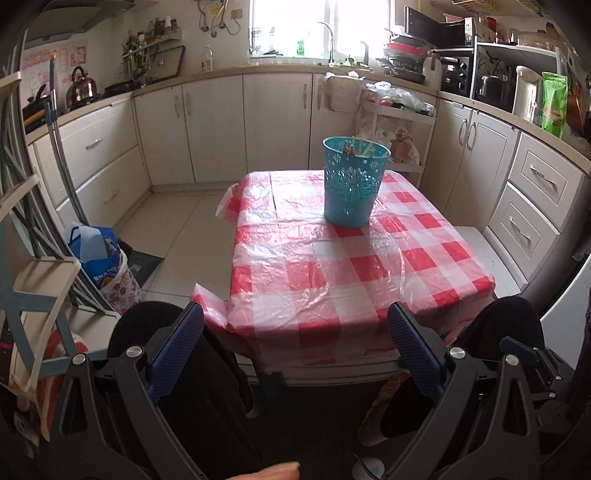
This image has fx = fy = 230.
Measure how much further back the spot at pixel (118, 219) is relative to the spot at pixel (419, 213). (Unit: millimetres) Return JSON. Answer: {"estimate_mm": 553}
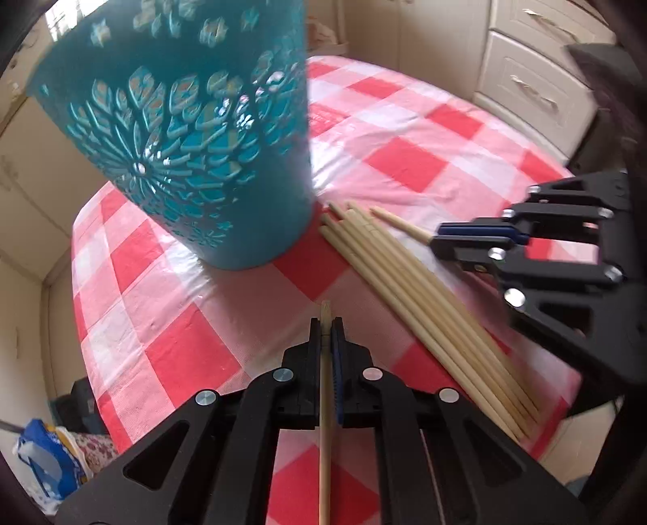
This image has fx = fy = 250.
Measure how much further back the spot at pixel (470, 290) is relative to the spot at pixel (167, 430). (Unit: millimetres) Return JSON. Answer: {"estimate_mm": 87}
